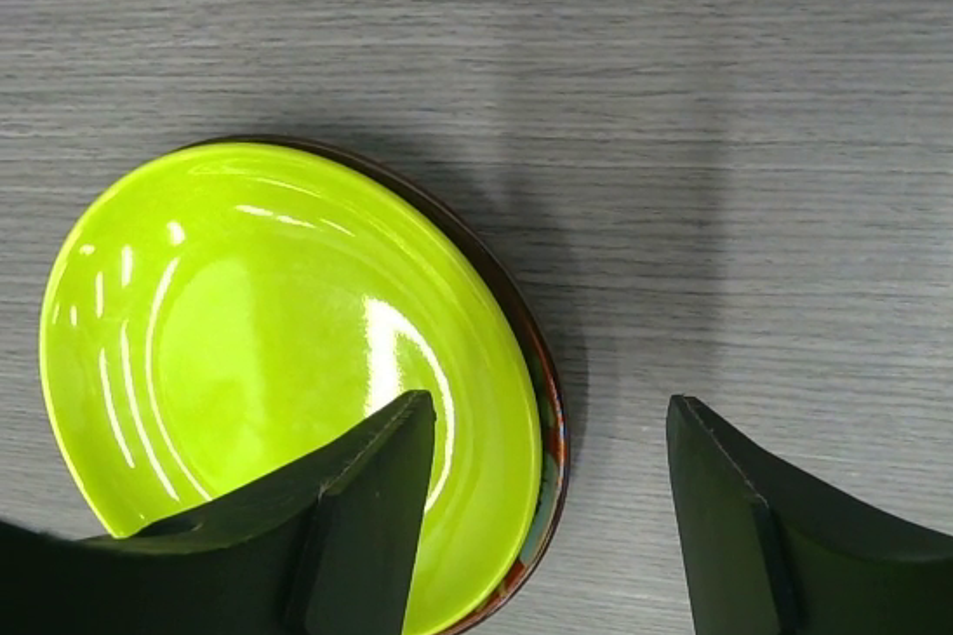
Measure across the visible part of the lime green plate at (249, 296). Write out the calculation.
Physical span ≈ 14.4 cm
Edge pixels: (48, 281), (538, 467)
Apparent span = √((538 − 48)² + (467 − 281)²) = 524 px
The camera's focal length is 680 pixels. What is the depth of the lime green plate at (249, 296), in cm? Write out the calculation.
Distance from the camera = focal length × physical span ÷ apparent span = 680 × 14.4 ÷ 524 = 18.7 cm
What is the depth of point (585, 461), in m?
0.199
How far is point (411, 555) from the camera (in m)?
0.128
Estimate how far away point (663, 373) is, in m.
0.186
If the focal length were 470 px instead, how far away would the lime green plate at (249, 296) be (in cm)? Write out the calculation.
Distance from the camera = focal length × physical span ÷ apparent span = 470 × 14.4 ÷ 524 = 12.9 cm
